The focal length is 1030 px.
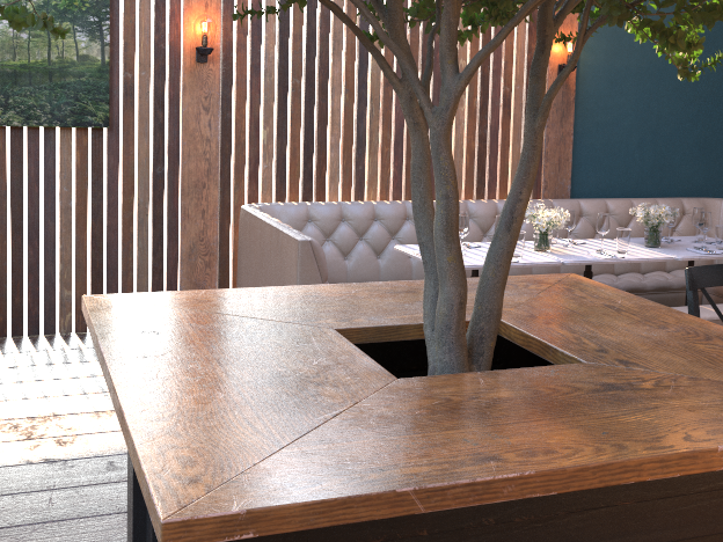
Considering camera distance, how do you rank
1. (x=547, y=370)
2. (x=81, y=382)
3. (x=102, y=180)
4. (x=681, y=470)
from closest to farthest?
(x=681, y=470), (x=547, y=370), (x=81, y=382), (x=102, y=180)

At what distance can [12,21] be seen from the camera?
2.96 metres

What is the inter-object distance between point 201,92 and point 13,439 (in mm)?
2802

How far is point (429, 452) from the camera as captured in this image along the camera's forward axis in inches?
77.9

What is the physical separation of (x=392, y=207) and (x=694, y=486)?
5199 millimetres

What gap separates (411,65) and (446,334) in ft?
2.40

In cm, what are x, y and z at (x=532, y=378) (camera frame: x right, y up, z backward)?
(41, -26, -248)

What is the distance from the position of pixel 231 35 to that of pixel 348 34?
32.4 inches

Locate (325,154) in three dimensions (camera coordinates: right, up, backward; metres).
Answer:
(-0.26, 0.82, -7.25)

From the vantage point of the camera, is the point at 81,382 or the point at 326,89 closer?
the point at 81,382

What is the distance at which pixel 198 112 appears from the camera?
692 centimetres

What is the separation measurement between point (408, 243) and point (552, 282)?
359 centimetres

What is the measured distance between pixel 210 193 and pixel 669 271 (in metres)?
3.62

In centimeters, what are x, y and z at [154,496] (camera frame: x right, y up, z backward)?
(-34, -37, -177)

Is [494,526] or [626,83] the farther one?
[626,83]

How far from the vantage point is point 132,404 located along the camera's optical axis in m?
2.24

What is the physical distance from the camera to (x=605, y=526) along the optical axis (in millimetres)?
2162

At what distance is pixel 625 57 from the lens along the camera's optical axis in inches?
312

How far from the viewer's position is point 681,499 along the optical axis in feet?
7.27

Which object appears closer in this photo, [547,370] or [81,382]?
[547,370]

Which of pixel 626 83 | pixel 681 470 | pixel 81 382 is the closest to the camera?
pixel 681 470

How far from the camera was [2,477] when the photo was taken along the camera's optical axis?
14.8 feet

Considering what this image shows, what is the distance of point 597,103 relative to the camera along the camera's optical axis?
793 cm
